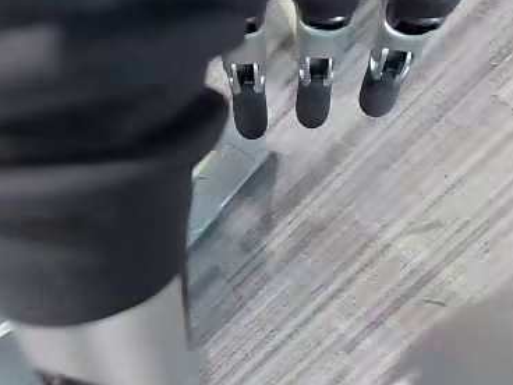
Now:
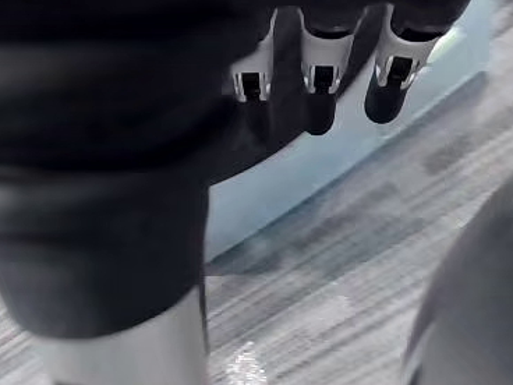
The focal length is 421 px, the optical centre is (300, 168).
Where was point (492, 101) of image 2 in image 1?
[282, 186]
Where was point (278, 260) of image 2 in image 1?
hidden
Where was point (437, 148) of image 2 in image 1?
[247, 234]
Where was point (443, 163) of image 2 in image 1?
[254, 248]
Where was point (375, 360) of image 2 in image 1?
out of view
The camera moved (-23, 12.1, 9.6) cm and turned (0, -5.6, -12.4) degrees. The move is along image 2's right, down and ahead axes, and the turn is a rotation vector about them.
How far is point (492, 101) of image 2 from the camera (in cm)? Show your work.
Match in image 1: (282, 186)
Lens distortion: small
Corrected for the turn = (282, 186) rotated by (0, 5.6, 12.4) degrees = (319, 186)
Parallax in x = 319 - 492 = -173 px
Pixels from centre = 319 - 300 = 19 px
Depth = (focal length · move right - pixels from centre · move ahead) / parallax = (421 · (-23) - 19 · 9.6) / (-173) = (-9683 - 182.4) / (-173) = -9865.4 / (-173) = 57.0 cm
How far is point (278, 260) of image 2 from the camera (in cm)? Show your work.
Match in image 1: hidden, so can't triangulate
Depth ≈ 63.9 cm
